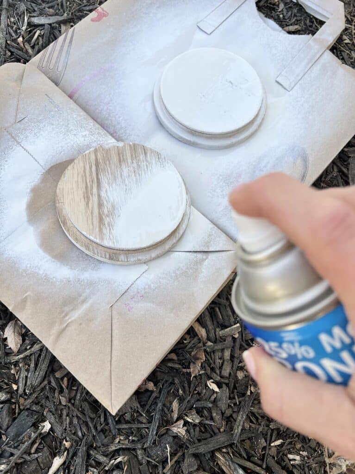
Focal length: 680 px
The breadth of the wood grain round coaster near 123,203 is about 0.10 m.
